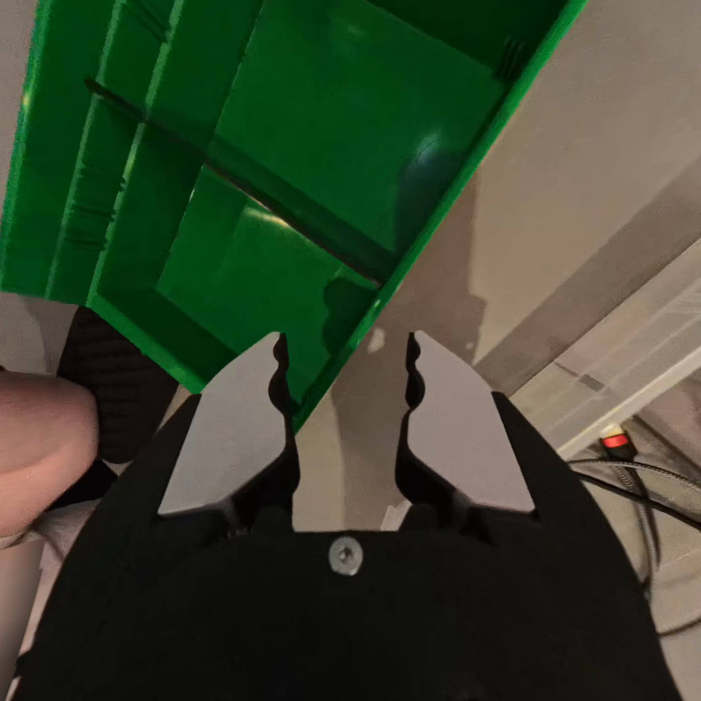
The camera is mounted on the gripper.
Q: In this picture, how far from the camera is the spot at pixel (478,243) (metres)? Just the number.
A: 0.192
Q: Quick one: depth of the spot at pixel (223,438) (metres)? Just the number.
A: 0.077
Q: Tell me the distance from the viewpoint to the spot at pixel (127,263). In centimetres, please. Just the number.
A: 23.8
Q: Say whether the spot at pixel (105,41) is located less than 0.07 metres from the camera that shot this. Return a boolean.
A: false
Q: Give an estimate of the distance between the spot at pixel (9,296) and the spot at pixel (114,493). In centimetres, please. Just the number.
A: 45.4
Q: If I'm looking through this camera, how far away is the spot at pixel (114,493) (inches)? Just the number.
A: 2.5
